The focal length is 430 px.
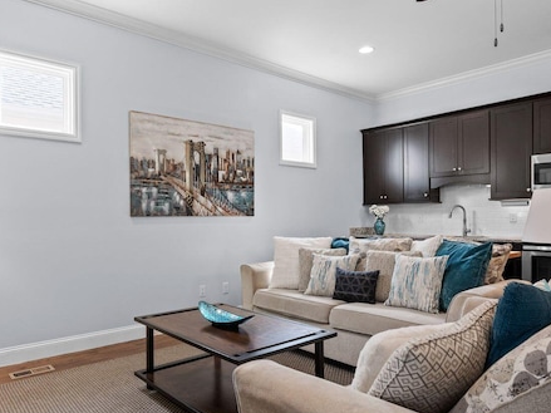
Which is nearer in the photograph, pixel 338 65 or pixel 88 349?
pixel 88 349

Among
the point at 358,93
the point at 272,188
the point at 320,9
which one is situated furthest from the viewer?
the point at 358,93

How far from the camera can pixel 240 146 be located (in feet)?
15.6

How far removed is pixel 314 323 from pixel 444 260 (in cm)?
108

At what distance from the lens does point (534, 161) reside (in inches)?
186

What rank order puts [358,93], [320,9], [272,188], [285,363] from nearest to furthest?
[285,363] < [320,9] < [272,188] < [358,93]

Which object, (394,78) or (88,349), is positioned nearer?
(88,349)

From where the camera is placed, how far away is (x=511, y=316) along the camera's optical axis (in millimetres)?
1119

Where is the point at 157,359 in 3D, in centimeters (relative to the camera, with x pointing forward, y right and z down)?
(334, -94, 122)

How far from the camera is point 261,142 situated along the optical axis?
499 cm

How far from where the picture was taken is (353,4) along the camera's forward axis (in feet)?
12.2

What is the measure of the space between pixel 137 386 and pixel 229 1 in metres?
3.07

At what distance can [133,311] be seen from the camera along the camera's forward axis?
12.8 ft

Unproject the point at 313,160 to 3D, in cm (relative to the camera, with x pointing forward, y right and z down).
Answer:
(563, 49, -59)

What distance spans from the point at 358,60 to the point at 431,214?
7.63 ft

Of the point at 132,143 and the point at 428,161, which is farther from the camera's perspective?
the point at 428,161

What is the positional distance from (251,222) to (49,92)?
7.65 ft

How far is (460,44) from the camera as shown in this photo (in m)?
4.62

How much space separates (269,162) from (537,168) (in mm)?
2919

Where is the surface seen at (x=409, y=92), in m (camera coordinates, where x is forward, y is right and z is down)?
(6.14, 1.88, -1.59)

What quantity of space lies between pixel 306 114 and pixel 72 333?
12.0 ft

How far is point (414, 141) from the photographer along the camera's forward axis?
5815 mm

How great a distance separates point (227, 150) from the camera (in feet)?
15.2
